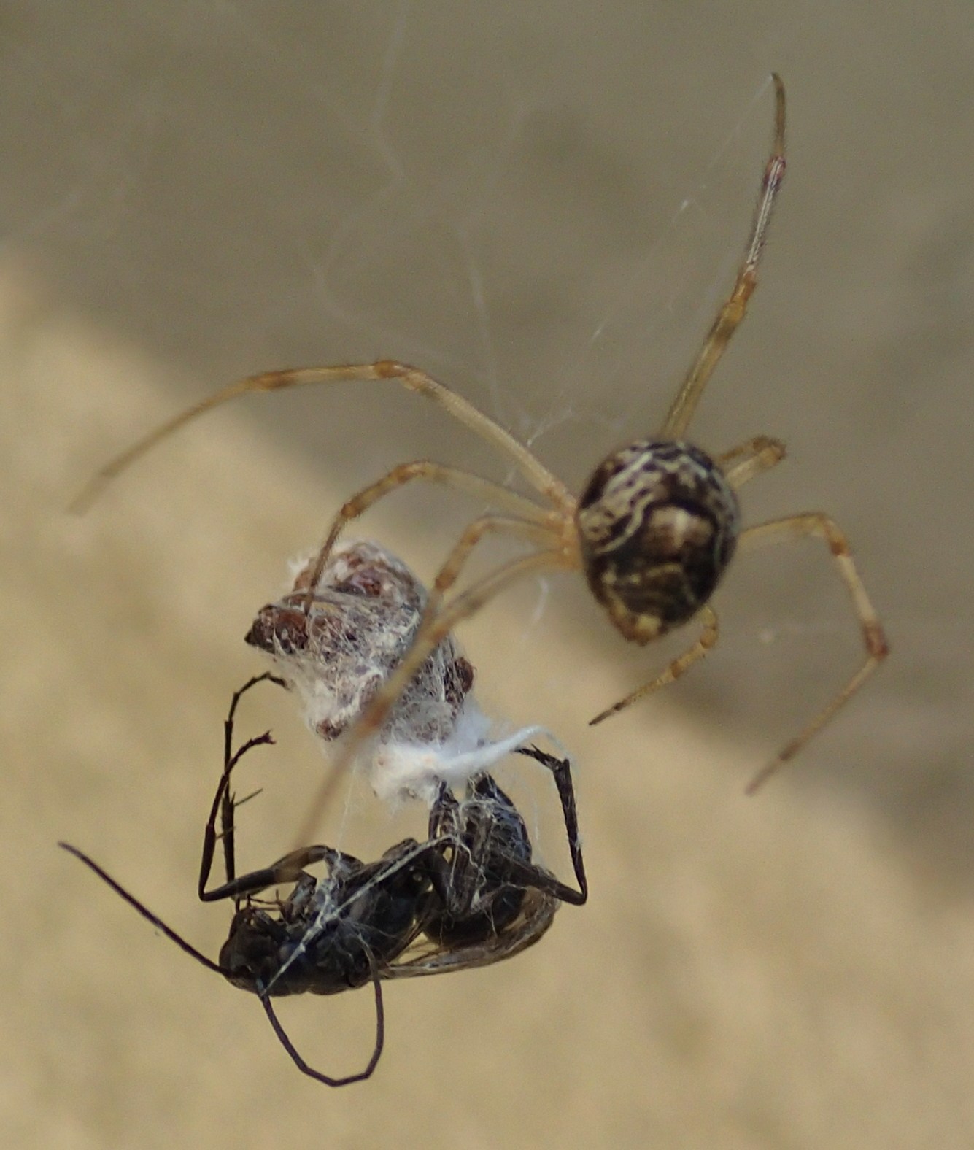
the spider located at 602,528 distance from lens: 4 centimetres
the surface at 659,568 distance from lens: 3 centimetres
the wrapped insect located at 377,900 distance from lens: 4 centimetres
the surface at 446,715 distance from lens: 4 centimetres
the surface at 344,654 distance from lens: 4 centimetres
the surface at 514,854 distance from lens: 4 centimetres
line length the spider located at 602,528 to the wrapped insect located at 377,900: 1 centimetre
